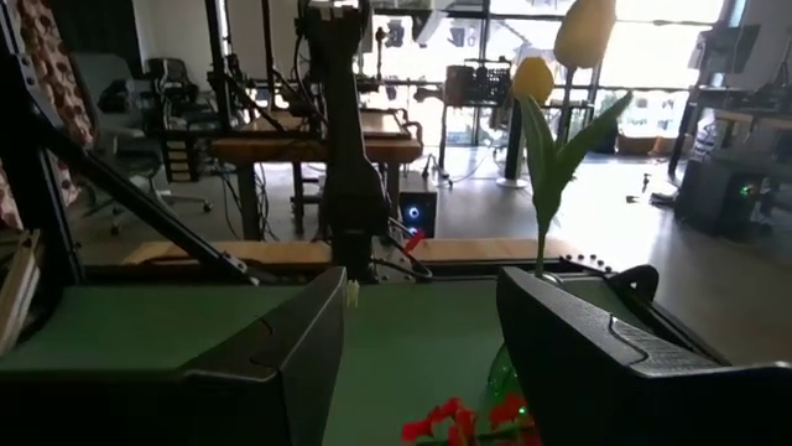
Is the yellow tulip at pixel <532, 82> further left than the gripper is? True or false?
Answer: False
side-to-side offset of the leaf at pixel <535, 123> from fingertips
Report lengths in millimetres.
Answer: Right 114 mm
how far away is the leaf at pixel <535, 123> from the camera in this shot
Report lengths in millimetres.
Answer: 354 mm
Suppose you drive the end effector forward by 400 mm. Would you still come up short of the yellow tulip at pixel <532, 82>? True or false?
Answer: False
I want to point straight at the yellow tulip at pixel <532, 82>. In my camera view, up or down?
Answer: Up
